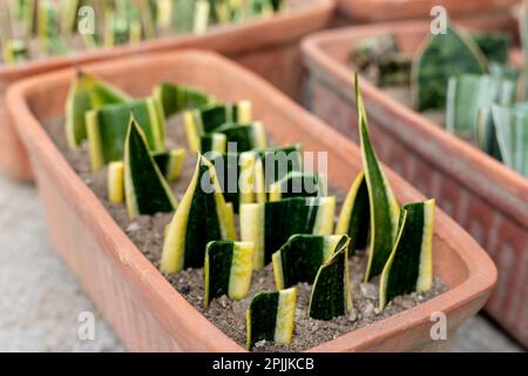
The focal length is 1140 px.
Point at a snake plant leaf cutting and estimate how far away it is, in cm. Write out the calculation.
Pixel: (377, 196)
Endpoints: (356, 76), (381, 269)
Span in pixels = sqrt((381 - 356)**2 + (269 - 76)**2) = 195 px
True span ~ 13.0 cm
Distance = focal length * true span / span in pixels = 1140 * 13.0 / 195 = 76.0 cm
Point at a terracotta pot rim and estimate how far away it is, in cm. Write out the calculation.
Pixel: (166, 290)
Endpoints: (18, 128), (486, 297)
Span in pixels = sqrt((486 - 18)**2 + (297 - 128)**2) = 498 px
True span ~ 32.2 cm
Distance = focal length * true span / span in pixels = 1140 * 32.2 / 498 = 73.7 cm
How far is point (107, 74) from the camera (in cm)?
101.4
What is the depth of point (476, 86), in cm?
96.2
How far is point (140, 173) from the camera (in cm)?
82.5
